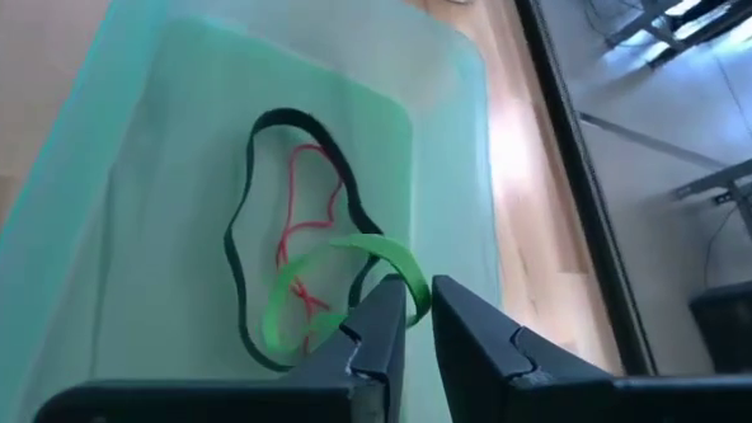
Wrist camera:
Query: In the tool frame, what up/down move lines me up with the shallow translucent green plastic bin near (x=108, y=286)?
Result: Shift 2.9 cm down.
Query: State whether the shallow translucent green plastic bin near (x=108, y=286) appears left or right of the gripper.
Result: Left!
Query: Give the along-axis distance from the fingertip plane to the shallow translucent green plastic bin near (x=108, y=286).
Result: I'd say 5.7 cm.
